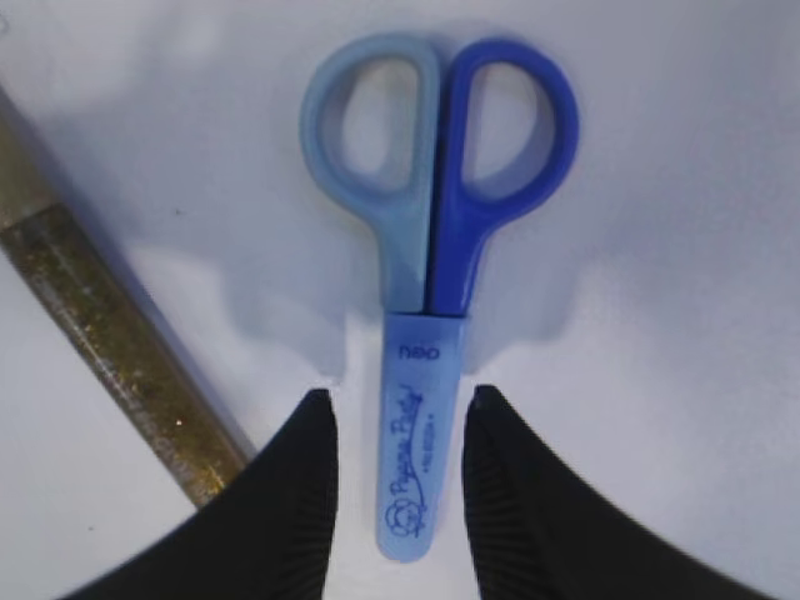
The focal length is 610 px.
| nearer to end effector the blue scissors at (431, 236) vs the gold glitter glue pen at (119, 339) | blue scissors |
